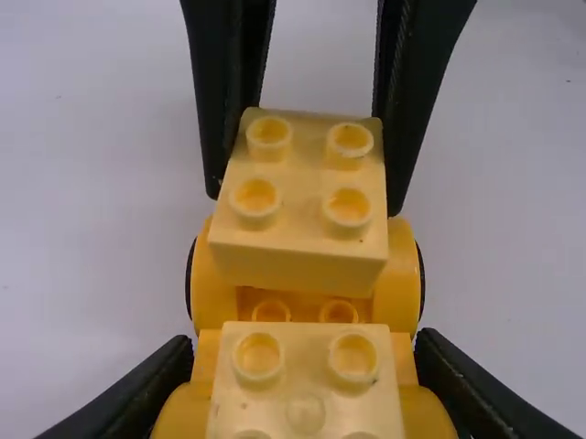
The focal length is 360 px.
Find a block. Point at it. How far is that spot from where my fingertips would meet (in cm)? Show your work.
Where the fingertips would meet: pixel (302, 352), depth: about 9.5 cm
Block: pixel (299, 219), depth: about 6.9 cm
Ahead = object depth - fingertip depth = 6.9 - 9.5 = -2.6 cm
Right of the fingertips: about -0.1 cm
Down from the fingertips: about -3.5 cm
Straight-line distance = sqrt(ahead^2 + right^2 + down^2) = sqrt((-2.6)^2 + (-0.1)^2 + (-3.5)^2) = 4.4 cm
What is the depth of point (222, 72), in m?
0.069
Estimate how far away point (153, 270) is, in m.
0.121
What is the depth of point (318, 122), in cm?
8.4
